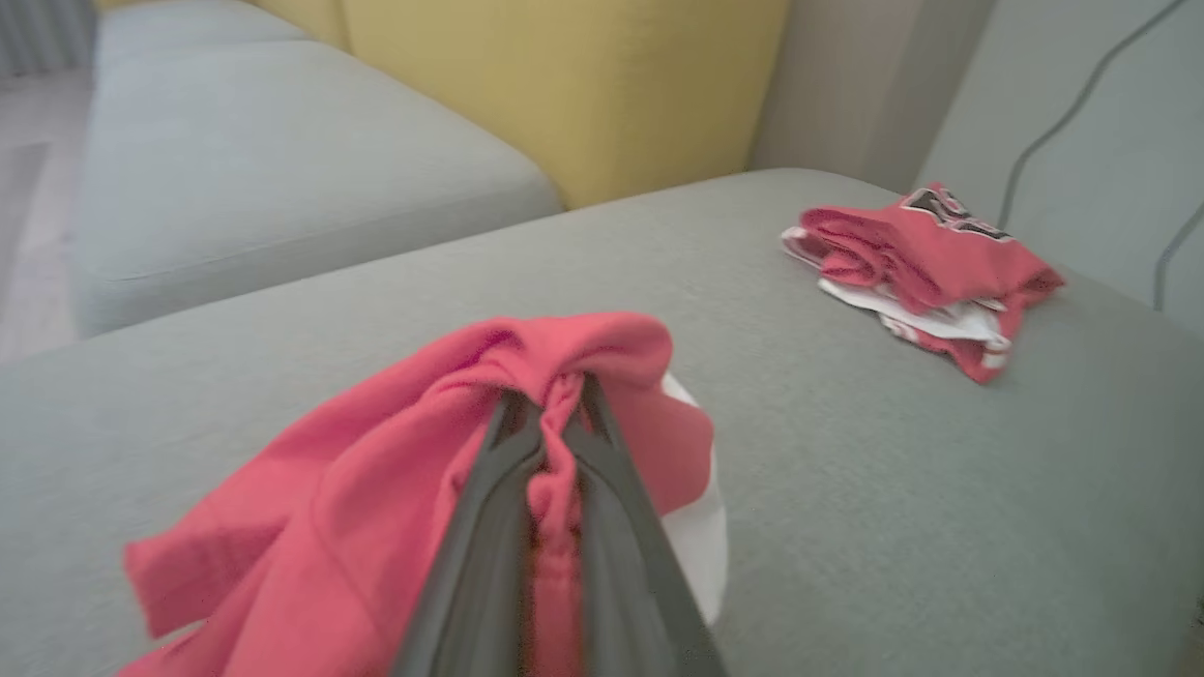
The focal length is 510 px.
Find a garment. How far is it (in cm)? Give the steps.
Pixel: (915, 254)
Opposite edges: (839, 207), (1017, 332)
Size in pixels = √((1017 - 839)² + (332 - 207)²) = 218 px
Real size ≈ 16.0 cm
Distance from the camera = focal length · real size / size in pixels = 510 · 16.0 / 218 = 37.4 cm
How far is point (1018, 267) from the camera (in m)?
0.390
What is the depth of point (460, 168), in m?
0.652
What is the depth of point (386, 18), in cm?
109.8
